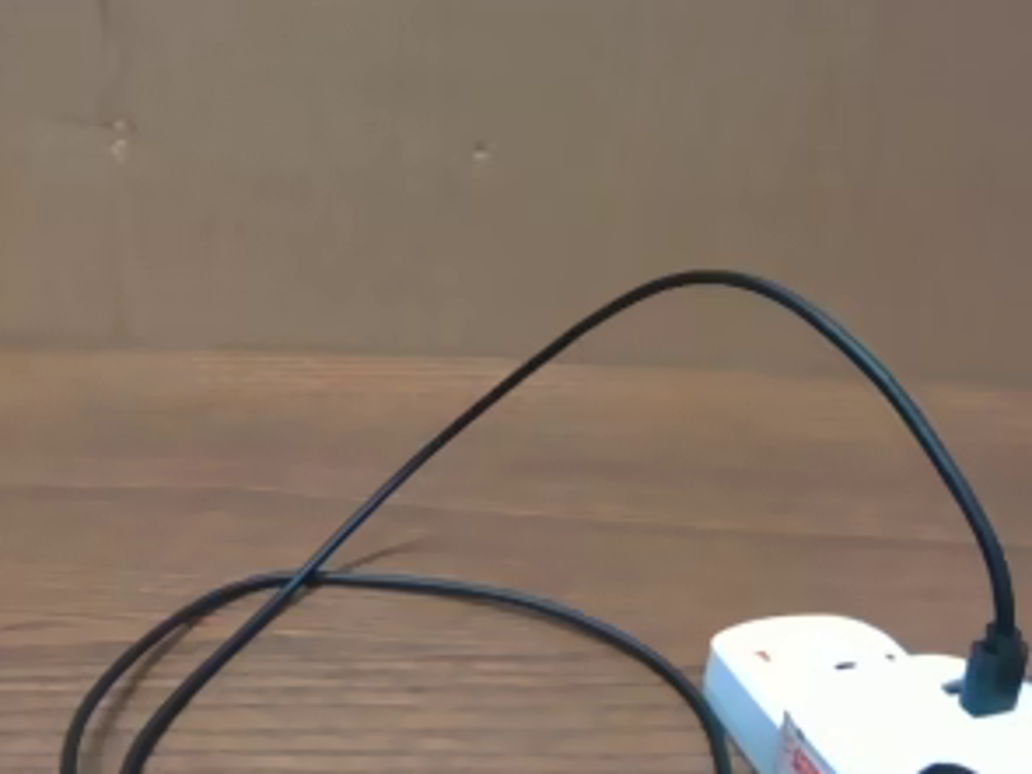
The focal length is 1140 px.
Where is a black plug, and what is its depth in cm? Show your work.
Pixel: (1002, 653)
Endpoints: (980, 717), (1010, 627)
Size in pixels = √((1010 - 980)² + (717 - 627)²) = 95 px
Actual size ≈ 2.4 cm
Distance = focal length · actual size / size in pixels = 1140 · 2.4 / 95 = 28.8 cm
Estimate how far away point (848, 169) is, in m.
0.57
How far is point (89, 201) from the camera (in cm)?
61.3
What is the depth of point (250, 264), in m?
0.62
